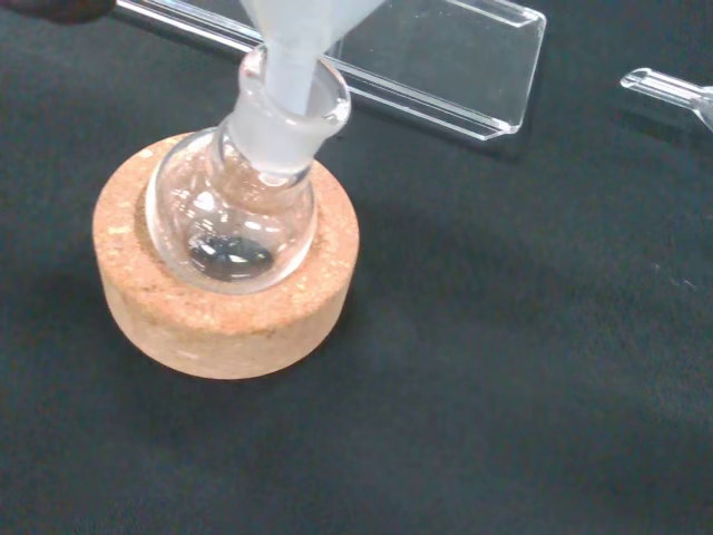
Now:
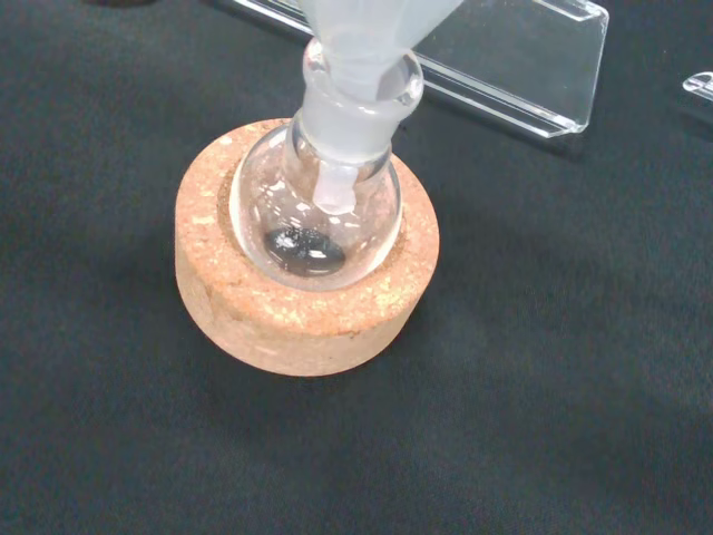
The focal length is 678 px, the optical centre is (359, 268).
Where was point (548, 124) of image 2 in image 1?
[483, 127]
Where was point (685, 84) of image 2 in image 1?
[623, 80]
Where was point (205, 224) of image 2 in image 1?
[121, 233]
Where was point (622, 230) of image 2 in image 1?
[557, 225]
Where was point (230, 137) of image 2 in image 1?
[150, 150]
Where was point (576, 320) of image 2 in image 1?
[508, 314]
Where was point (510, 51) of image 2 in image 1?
[446, 59]
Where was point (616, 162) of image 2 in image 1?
[552, 160]
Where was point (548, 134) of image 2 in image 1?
[483, 137]
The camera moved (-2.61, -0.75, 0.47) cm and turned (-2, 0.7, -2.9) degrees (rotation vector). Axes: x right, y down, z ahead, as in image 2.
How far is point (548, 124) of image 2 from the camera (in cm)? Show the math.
In image 1: (483, 127)
Lens distortion: small
Corrected for the turn = (483, 127) rotated by (2, -0.7, 2.9) degrees = (483, 109)
Parallax in x = 483 - 548 = -65 px
Pixels from centre = 483 - 359 = 124 px
Depth = (focal length * move right - pixels from centre * move ahead) / parallax = (678 * (-2.61) - 124 * 0.47) / (-65) = (-1769.58 - 58.28) / (-65) = -1827.86 / (-65) = 28.1 cm
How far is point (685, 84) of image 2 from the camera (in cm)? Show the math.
In image 1: (623, 80)
Lens distortion: small
Corrected for the turn = (623, 80) rotated by (2, -0.7, 2.9) degrees = (626, 69)
Parallax in x = 626 - 685 = -59 px
Pixels from centre = 626 - 359 = 267 px
Depth = (focal length * move right - pixels from centre * move ahead) / parallax = (678 * (-2.61) - 267 * 0.47) / (-59) = (-1769.58 - 125.49) / (-59) = -1895.07 / (-59) = 32.1 cm
